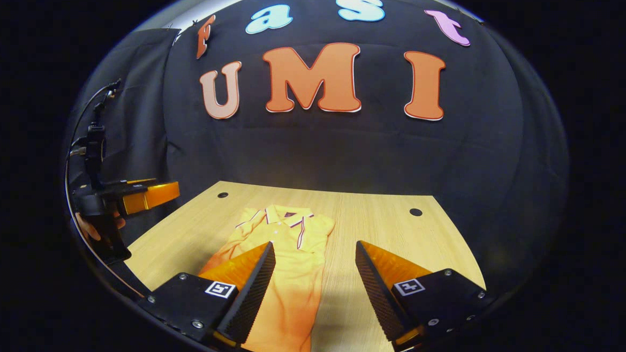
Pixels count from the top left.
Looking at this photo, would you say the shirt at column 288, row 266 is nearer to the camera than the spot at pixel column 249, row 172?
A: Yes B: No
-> A
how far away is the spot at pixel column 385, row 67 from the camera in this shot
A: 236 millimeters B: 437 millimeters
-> B
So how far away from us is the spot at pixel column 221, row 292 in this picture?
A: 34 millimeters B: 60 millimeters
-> B
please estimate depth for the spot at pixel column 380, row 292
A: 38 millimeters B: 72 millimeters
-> B
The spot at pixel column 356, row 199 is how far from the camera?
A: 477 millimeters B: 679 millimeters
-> B
